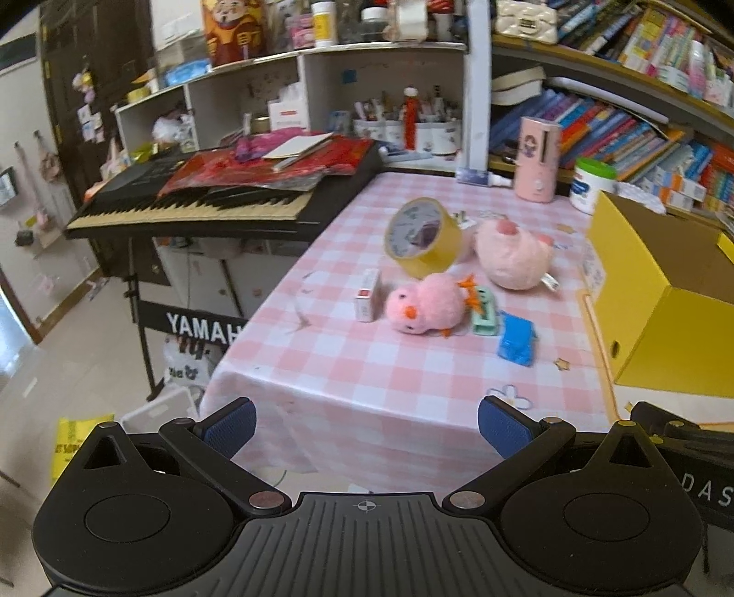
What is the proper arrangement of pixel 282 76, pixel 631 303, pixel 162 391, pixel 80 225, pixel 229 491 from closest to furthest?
pixel 229 491 < pixel 631 303 < pixel 80 225 < pixel 282 76 < pixel 162 391

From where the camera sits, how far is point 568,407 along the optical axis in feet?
0.827

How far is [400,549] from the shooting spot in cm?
4.7

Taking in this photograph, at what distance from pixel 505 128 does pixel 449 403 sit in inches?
26.15

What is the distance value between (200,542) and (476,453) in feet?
0.836

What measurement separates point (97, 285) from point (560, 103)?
2.636 m

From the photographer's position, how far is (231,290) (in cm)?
120.3

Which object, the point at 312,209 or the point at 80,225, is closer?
the point at 312,209

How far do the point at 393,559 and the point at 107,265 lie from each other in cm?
263.8

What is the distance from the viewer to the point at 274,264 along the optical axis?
1.099 meters

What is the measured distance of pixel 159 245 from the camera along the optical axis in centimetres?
118.2

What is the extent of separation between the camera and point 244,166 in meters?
0.618

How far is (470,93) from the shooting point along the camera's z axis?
1.816 feet

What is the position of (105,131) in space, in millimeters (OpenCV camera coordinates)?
(-1336, -942, 1160)

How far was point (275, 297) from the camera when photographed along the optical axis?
386mm

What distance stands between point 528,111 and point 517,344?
2.031ft

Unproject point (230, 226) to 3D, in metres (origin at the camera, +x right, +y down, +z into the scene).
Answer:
(-0.246, -0.163, 0.566)

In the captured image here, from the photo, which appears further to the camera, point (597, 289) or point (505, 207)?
point (505, 207)

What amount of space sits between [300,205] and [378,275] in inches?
10.75

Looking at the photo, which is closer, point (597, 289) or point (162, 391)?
point (597, 289)

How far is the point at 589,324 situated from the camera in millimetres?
326

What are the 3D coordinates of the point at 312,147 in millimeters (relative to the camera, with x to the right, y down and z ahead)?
(-115, -346, 634)

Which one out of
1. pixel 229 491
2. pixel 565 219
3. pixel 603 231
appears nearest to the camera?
pixel 229 491
